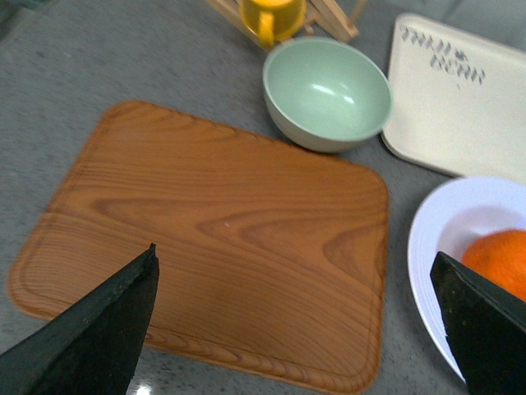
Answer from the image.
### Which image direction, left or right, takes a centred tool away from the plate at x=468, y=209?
Left

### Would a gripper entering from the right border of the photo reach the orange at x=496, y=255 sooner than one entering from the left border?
Yes

